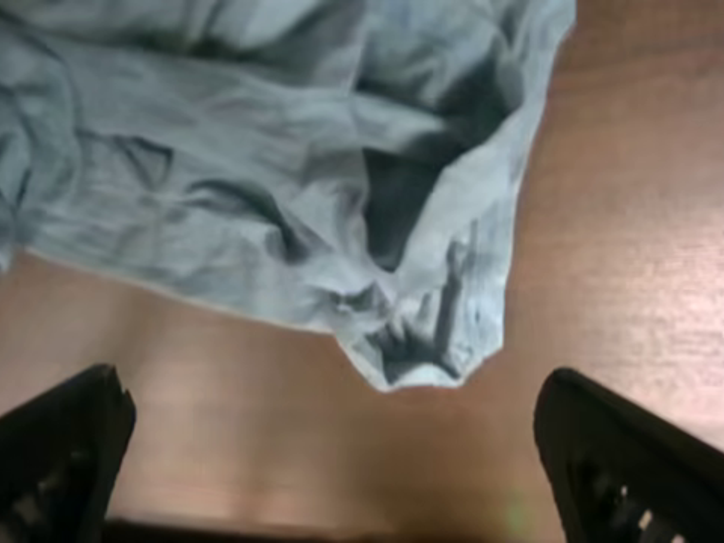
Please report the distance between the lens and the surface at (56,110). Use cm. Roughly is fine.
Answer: 27
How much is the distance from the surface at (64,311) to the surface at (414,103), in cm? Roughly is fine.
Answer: 29
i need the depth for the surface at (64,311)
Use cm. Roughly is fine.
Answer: 34
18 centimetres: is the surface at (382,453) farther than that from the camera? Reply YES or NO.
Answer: YES
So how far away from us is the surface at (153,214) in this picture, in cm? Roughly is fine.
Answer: 29
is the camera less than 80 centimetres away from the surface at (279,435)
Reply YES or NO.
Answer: YES
